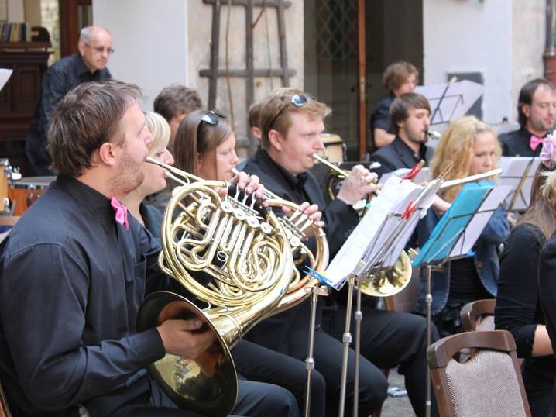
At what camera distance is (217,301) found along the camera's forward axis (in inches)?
106

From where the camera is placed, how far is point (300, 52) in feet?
24.6

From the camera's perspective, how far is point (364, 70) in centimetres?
996

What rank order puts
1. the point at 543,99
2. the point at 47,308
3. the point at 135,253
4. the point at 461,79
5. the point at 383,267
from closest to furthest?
the point at 47,308, the point at 135,253, the point at 383,267, the point at 543,99, the point at 461,79

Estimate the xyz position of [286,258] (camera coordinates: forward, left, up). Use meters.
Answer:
(2.95, -0.03, -0.15)

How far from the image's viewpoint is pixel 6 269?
233 centimetres

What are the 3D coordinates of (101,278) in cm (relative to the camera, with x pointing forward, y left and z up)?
(246, 44, -18)

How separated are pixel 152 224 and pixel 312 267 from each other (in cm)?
58

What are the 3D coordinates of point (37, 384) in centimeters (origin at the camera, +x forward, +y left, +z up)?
(229, 56, -41)

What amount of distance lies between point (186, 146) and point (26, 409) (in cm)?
167

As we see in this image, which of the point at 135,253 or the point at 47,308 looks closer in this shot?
the point at 47,308

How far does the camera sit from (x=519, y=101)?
6352 millimetres

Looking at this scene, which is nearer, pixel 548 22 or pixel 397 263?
pixel 397 263

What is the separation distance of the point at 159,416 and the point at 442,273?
221cm

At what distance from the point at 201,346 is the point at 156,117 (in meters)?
1.27

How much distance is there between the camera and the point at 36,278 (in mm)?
2313

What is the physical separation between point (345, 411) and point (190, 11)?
12.6 ft

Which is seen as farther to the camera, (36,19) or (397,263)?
(36,19)

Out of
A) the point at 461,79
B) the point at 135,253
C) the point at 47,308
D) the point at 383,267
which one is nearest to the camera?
the point at 47,308

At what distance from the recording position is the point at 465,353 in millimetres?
3239

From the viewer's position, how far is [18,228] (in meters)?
2.42

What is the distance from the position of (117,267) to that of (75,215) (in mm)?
177

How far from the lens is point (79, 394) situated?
234 centimetres
